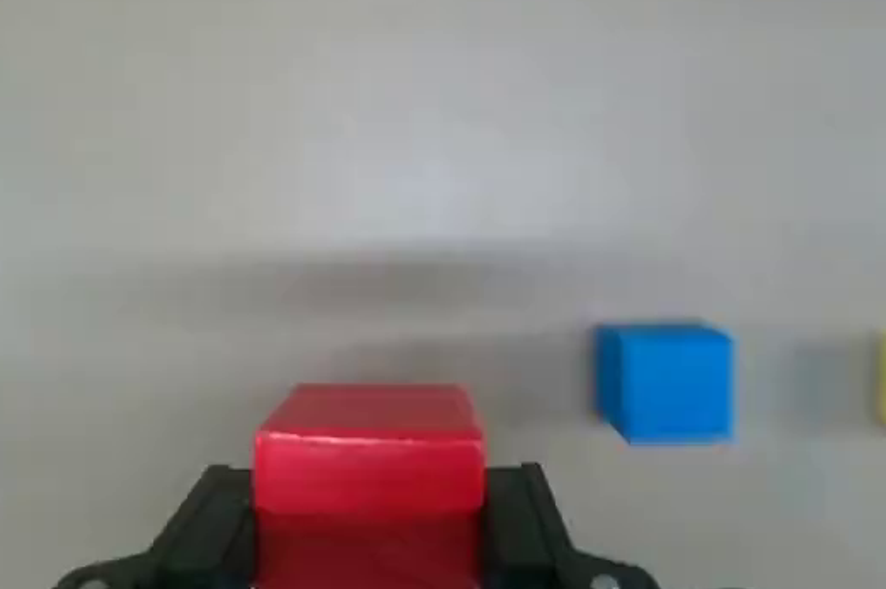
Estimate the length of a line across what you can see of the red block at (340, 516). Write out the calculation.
Physical size: about 4.2 cm
Opposite edges: (256, 516), (477, 516)
Apparent size = 477 - 256 = 221 px
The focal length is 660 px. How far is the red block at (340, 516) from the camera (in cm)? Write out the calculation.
Distance from the camera = focal length * physical size / apparent size = 660 * 4.2 / 221 = 12.5 cm
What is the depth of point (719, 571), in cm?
35.3
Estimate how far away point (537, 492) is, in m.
0.13
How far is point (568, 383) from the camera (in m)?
0.34
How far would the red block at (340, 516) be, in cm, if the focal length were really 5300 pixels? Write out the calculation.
Distance from the camera = focal length * physical size / apparent size = 5300 * 4.2 / 221 = 100.7 cm
